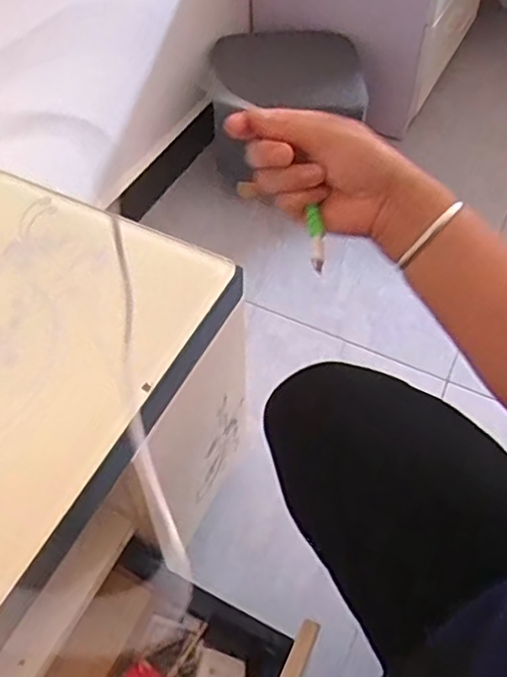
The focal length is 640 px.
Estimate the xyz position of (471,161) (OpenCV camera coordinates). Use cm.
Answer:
(49.9, -40.7, 144.5)

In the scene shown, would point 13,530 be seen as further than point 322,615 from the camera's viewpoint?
No

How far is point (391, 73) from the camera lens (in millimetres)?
1259

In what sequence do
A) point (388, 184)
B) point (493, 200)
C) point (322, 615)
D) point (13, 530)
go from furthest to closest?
point (493, 200) > point (322, 615) > point (13, 530) > point (388, 184)

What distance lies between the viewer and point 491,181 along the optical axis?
4.862ft

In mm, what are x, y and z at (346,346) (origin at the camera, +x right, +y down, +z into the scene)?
(145, 11, 1008)

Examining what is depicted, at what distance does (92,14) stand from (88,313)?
3.439ft

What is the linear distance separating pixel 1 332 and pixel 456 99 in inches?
44.97

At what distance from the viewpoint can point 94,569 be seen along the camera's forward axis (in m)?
0.570

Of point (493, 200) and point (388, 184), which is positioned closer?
point (388, 184)

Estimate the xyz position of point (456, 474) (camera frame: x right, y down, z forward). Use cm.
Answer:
(17.3, 11.4, 56.4)

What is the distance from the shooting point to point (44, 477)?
49.9cm

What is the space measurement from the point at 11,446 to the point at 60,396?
5.3 centimetres

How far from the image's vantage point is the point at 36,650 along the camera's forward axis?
21.56 inches

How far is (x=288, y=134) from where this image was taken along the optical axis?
42.3 cm

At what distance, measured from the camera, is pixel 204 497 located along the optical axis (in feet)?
2.476

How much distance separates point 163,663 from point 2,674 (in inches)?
6.44

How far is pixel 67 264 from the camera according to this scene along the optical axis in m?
0.562

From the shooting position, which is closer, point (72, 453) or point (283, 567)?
point (72, 453)

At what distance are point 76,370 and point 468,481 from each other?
341 millimetres

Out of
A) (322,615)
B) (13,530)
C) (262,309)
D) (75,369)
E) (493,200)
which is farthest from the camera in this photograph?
(493,200)

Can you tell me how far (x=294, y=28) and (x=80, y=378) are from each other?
958 millimetres

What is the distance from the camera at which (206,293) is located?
0.563 metres
